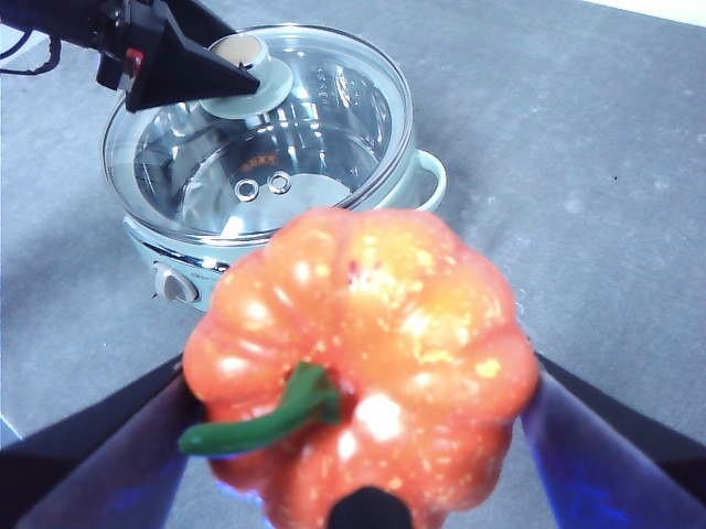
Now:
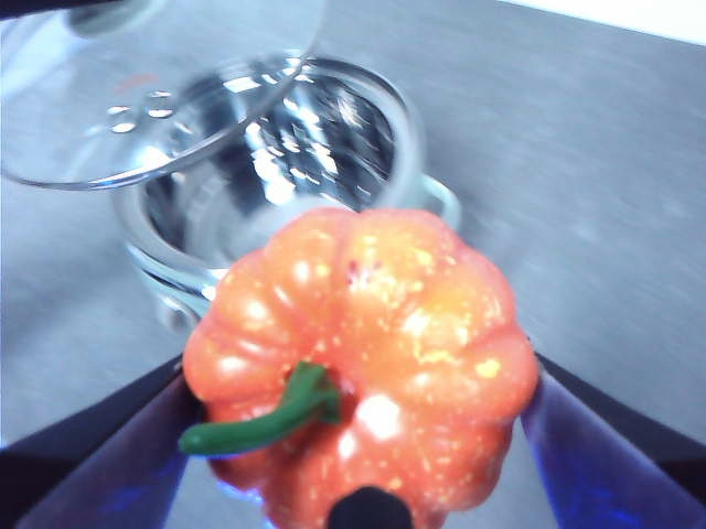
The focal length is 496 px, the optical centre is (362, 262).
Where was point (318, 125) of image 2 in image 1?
[311, 100]
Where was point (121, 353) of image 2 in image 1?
[118, 326]
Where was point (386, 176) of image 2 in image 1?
[379, 151]
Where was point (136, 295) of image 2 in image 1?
[131, 270]
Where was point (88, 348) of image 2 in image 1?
[85, 322]
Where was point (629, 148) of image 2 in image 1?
[619, 126]
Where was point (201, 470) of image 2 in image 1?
on the gripper
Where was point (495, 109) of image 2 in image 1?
[488, 88]
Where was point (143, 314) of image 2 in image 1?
[139, 288]
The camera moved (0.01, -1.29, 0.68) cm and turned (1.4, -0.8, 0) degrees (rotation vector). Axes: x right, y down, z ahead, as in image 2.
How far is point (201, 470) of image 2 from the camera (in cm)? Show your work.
Match in image 1: it moves with the camera, so can't triangulate
Estimated depth: about 5.5 cm
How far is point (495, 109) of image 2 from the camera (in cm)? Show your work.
Match in image 1: (488, 88)
Lens distortion: small
Without the rotation = (488, 88) rotated by (-1.4, 0.8, 0) degrees = (494, 101)
Shift in y = 101 - 109 = -8 px, too small to triangulate
Estimated depth: about 58.6 cm
